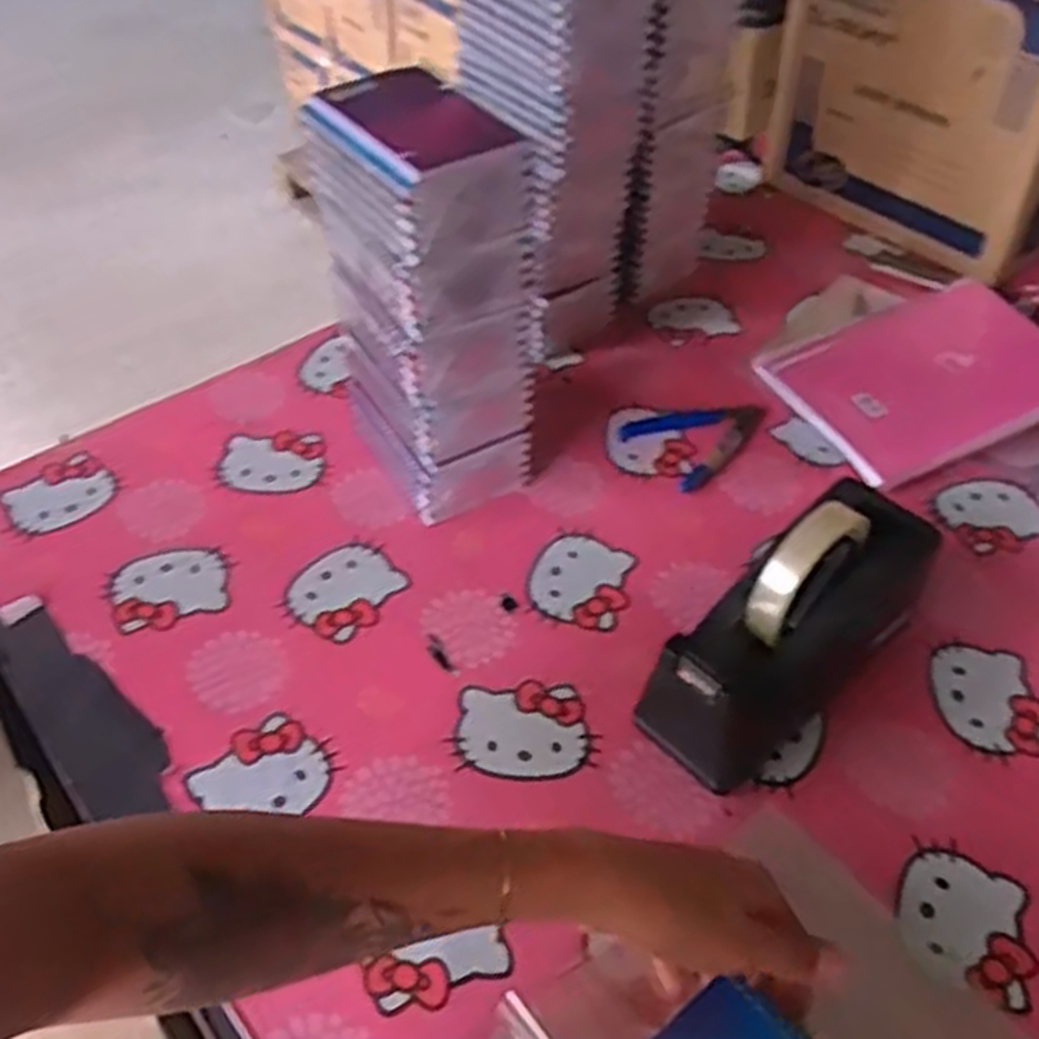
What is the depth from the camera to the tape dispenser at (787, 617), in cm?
64.3
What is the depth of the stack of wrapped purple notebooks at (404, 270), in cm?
75.1
